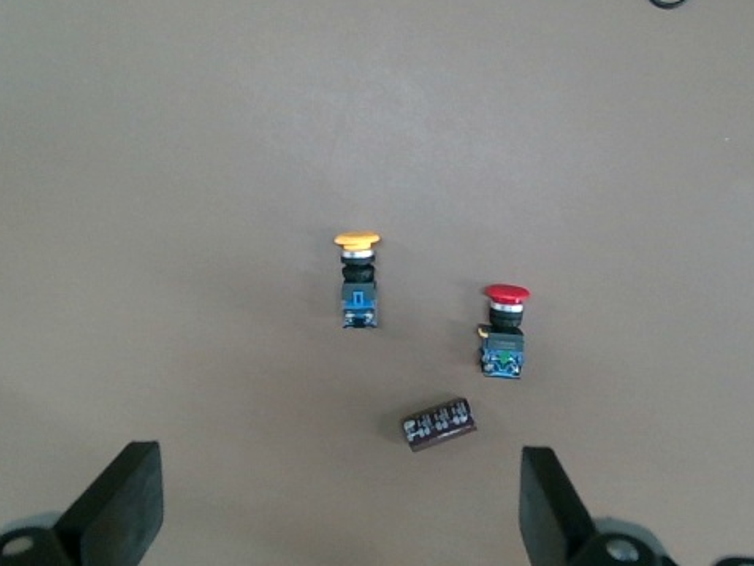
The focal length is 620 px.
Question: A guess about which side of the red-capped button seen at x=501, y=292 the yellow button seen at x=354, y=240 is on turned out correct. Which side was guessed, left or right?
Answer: Left

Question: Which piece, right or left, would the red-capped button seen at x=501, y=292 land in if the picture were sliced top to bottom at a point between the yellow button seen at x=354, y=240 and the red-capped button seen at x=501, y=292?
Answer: Right

